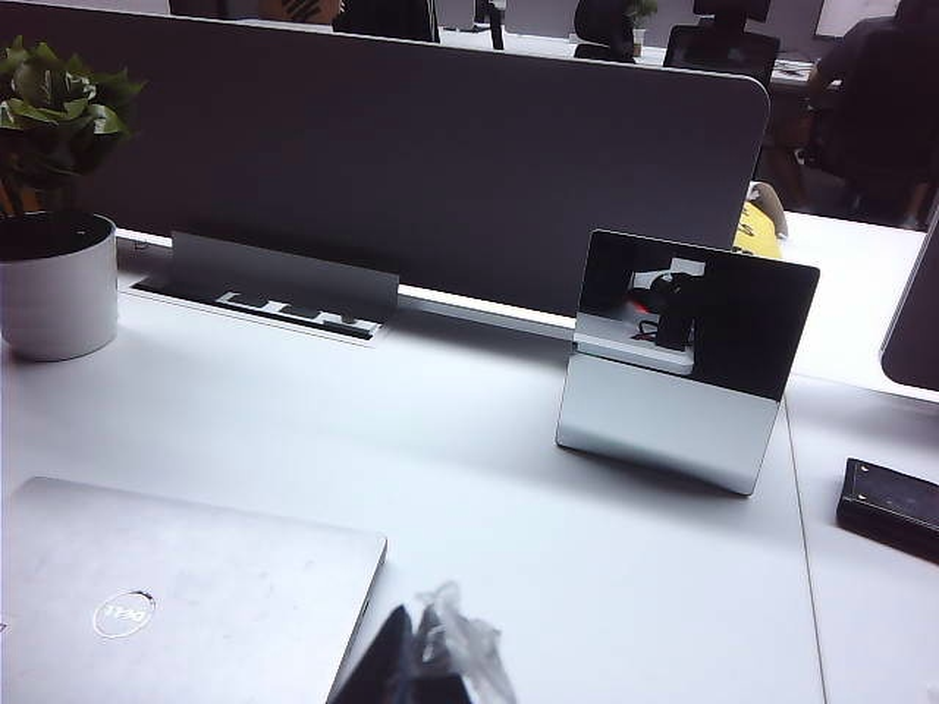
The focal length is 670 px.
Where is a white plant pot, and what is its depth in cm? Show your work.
Location: (56, 297)
Edges: (58, 216), (58, 360)
Size in the image = 360 - 216 = 144 px
Physical size ≈ 17.0 cm
Depth = focal length · physical size / size in the image = 670 · 17.0 / 144 = 79.1 cm
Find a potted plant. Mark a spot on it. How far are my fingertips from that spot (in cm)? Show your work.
Where the fingertips would meet: at (415, 609), depth ≈ 9.6 cm
Potted plant: at (63, 113), depth ≈ 62.5 cm
Ahead = object depth - fingertip depth = 62.5 - 9.6 = 52.9 cm
Right of the fingertips ≈ -37.8 cm
Down from the fingertips ≈ -25.8 cm
Distance = √(ahead² + right² + down²) = √(52.9² + (-37.8)² + (-25.8)²) = 69.9 cm
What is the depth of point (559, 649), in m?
0.497
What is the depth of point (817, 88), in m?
3.456
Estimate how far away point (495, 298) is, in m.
0.942
